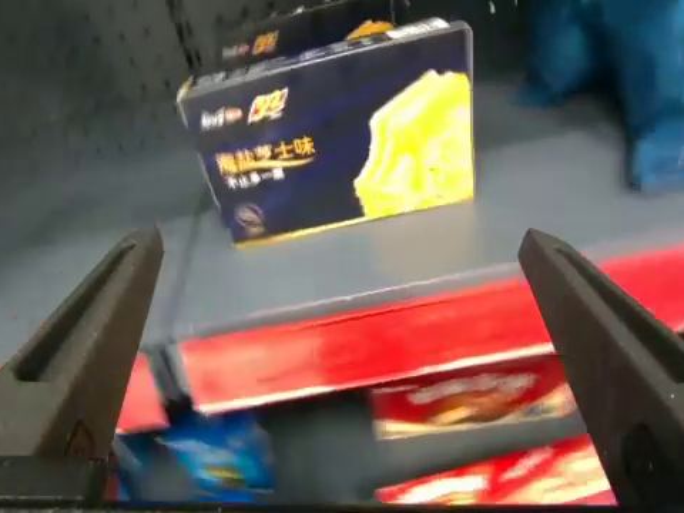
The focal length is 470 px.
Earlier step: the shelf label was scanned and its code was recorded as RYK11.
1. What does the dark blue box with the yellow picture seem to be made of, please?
Thin printed cardboard
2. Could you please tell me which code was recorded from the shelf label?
The recorded shelf label code was RYK11.
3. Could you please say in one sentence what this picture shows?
A gripper's two dark jaws are open in front of store-style shelves, with a dark blue snack box standing on the upper shelf and red and blue packages below.
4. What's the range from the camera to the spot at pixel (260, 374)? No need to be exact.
262 millimetres
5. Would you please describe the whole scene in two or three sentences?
The view is of grey shelving with a red band along its front edge, seen between two dark gripper jaws. A dark blue box with yellow artwork and Chinese lettering stands on the upper shelf, with another dark box behind it and blue items off to the right. Below are blurry red and blue packages, and the back panel of the shelving is dark and perforated.
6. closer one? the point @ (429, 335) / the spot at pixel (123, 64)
the point @ (429, 335)
